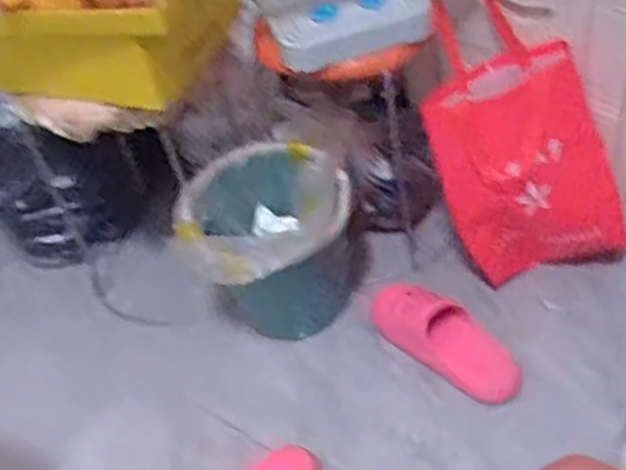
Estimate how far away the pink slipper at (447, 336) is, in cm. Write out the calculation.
Opposite edges: (378, 292), (519, 389)
Physical span parallel to the image plane ≈ 25.7 cm
Apparent span = √((519 − 378)² + (389 − 292)²) = 171 px
Focal length ≈ 750 px
Distance = focal length × physical span ÷ apparent span = 750 × 25.7 ÷ 171 = 112.7 cm
